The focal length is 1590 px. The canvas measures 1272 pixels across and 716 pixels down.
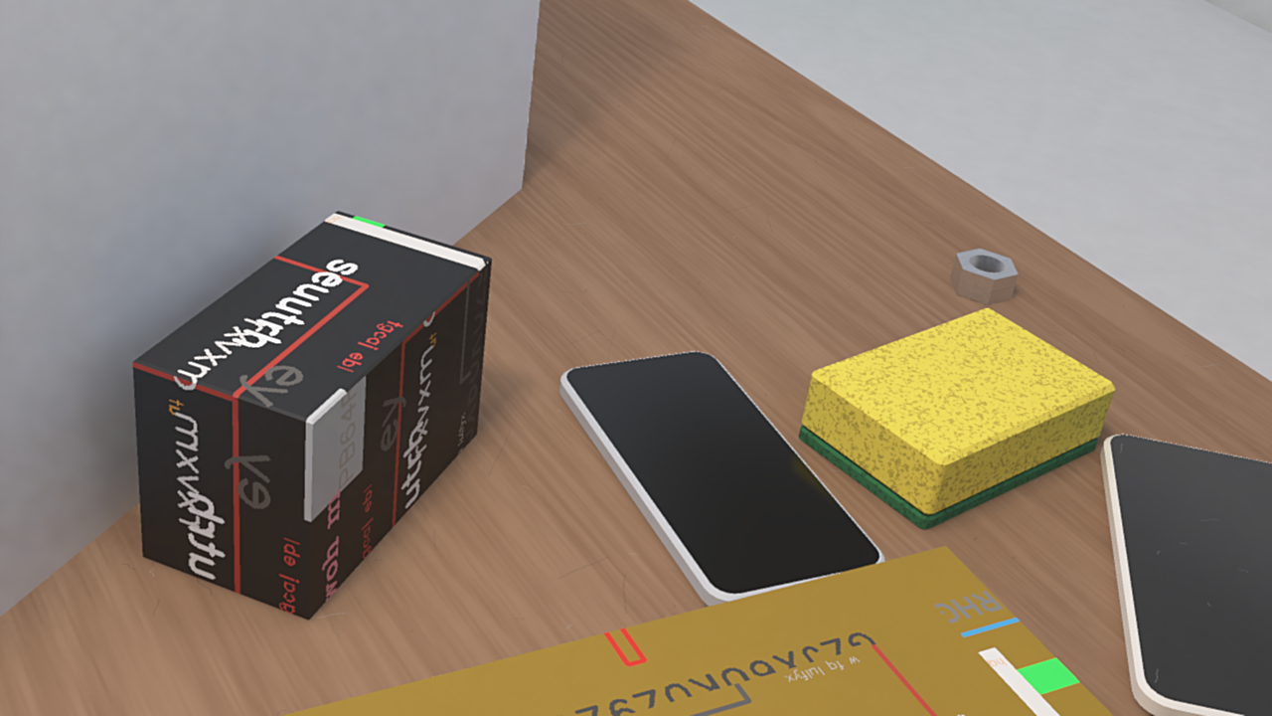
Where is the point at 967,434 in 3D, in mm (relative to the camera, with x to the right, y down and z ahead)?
(118, 27, 569)

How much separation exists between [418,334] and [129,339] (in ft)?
0.29

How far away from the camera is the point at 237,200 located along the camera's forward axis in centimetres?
52.9

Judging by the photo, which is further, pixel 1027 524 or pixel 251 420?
pixel 1027 524

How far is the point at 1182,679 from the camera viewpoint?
50.6 cm

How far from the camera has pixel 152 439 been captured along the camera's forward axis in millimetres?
479

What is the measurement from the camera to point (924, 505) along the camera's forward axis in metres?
0.56

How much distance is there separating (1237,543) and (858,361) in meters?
0.15

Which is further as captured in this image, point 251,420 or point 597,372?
point 597,372

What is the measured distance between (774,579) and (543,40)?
0.49 metres

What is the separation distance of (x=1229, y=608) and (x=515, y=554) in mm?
243

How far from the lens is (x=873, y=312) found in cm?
70.1

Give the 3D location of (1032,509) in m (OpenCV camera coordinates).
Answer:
(0.147, 0.056, 0.590)

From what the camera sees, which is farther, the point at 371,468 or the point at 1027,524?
the point at 1027,524

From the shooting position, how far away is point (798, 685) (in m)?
0.40

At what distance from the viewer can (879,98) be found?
9.038 feet

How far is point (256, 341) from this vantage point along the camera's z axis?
48.3 cm

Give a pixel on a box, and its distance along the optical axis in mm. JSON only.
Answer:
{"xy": [309, 410], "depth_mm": 456}

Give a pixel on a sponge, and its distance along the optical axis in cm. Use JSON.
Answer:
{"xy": [954, 415], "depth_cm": 57.9}
